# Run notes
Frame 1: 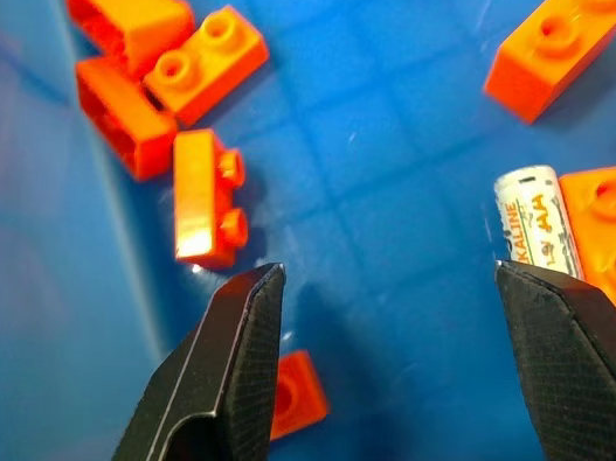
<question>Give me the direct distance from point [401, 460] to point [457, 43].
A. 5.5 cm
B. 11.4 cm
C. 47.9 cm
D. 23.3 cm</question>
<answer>B</answer>
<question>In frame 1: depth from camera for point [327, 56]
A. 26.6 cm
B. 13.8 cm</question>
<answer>B</answer>
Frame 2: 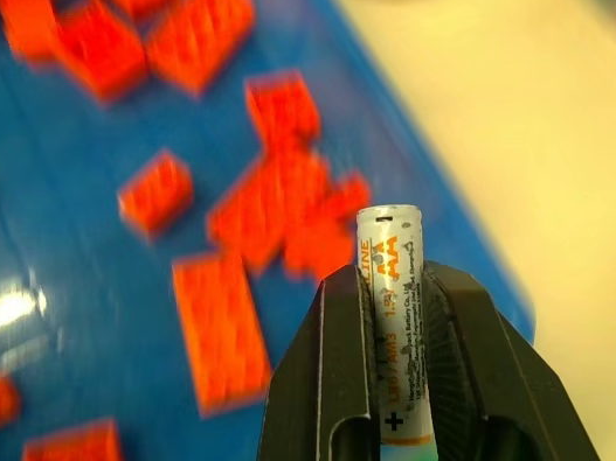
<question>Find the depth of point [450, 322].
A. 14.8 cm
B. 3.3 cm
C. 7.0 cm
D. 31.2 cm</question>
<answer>C</answer>
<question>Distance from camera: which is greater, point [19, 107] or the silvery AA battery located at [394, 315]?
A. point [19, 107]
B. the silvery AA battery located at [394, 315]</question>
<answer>A</answer>
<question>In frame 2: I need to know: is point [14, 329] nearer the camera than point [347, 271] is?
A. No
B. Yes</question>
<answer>A</answer>
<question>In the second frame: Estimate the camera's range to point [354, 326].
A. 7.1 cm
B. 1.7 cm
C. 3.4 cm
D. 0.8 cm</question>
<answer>A</answer>
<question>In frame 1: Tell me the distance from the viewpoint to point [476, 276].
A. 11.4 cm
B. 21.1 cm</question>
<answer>A</answer>
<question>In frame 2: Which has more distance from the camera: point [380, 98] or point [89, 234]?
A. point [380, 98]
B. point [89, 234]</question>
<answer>A</answer>
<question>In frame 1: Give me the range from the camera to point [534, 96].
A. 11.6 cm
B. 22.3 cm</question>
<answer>A</answer>
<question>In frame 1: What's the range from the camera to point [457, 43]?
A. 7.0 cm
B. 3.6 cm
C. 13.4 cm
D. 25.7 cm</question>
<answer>C</answer>
